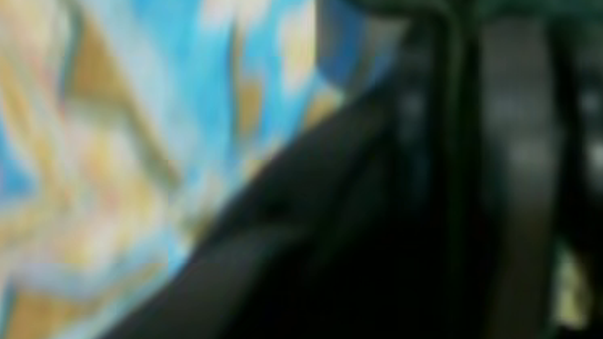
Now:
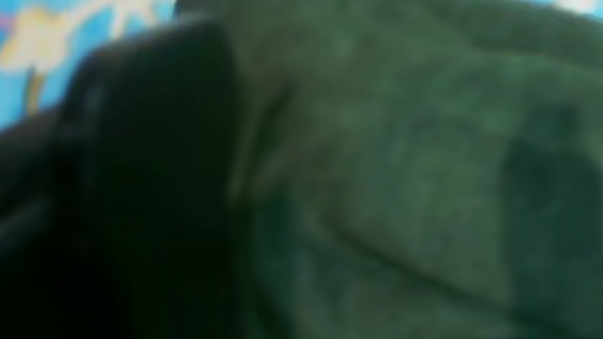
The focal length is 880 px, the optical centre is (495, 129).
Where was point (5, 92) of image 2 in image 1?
[210, 35]
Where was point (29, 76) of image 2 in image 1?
[234, 19]
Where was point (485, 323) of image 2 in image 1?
out of view
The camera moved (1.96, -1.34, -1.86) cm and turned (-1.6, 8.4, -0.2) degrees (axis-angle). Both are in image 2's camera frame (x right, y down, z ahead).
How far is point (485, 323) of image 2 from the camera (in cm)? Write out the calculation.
In image 1: out of view, so can't triangulate
Estimated depth ≈ 15.9 cm
